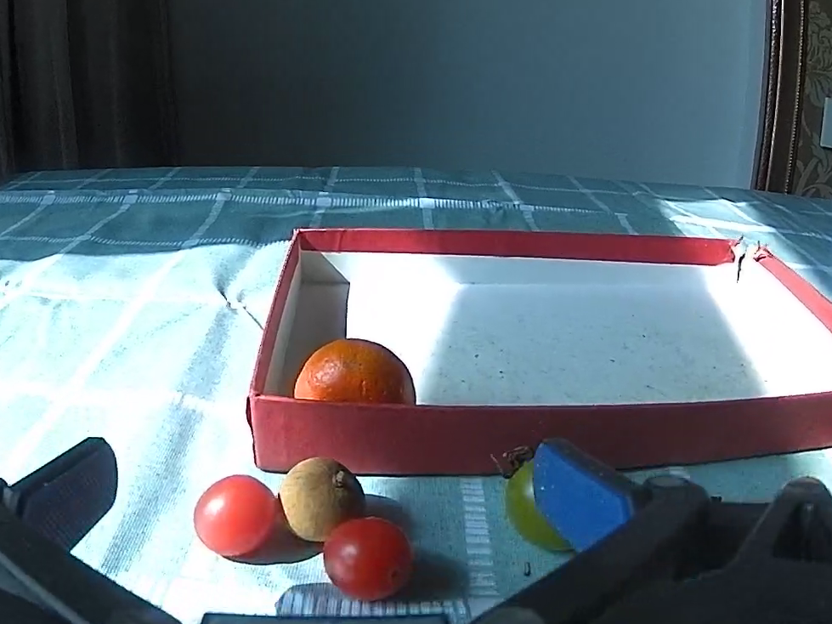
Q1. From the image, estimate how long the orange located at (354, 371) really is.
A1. About 4.0 cm.

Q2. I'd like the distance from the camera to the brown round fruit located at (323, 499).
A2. Its depth is about 18.9 cm.

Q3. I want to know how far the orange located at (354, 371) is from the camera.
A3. About 22.3 cm.

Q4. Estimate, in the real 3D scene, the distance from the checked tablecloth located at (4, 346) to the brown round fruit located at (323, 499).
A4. 21.8 cm

